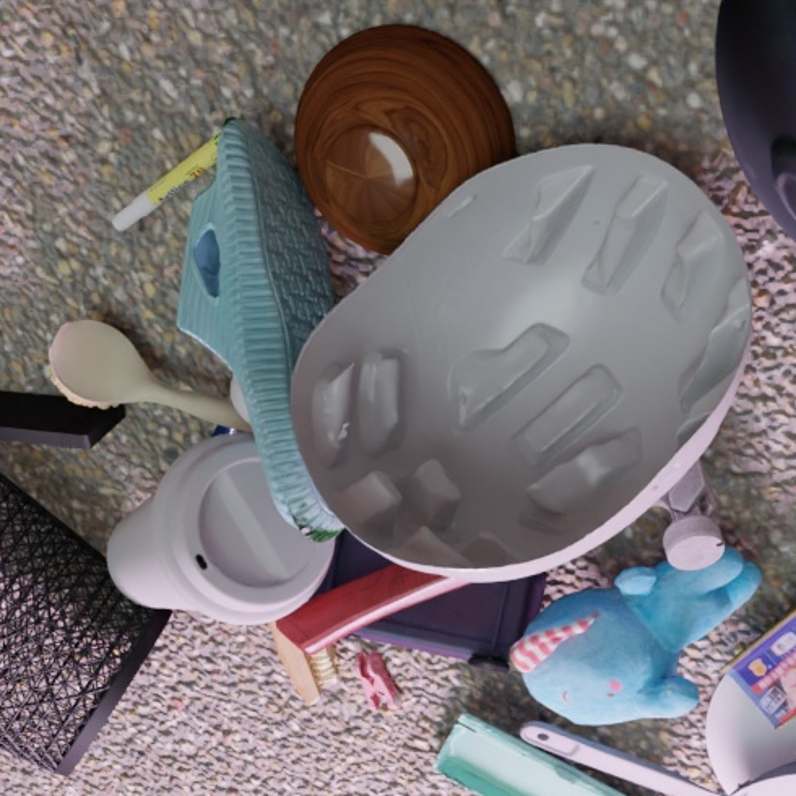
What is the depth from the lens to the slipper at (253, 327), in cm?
96.3
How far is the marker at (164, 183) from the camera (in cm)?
102.2
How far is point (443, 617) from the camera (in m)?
1.04
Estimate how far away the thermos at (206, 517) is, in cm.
109.1
